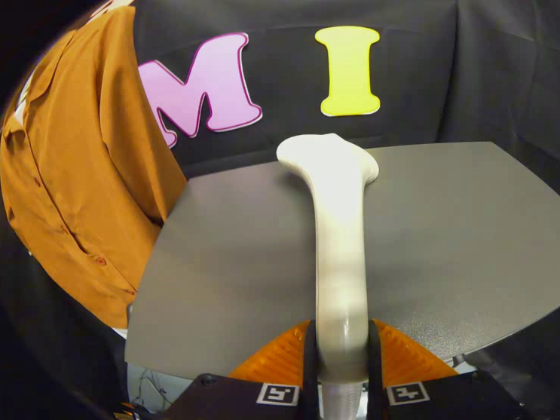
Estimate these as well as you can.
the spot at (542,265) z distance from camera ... 11.5cm
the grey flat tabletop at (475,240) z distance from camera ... 16.8cm
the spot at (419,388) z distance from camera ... 5.1cm
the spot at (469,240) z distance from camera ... 17.0cm
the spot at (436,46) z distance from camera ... 45.8cm
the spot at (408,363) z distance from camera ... 7.4cm
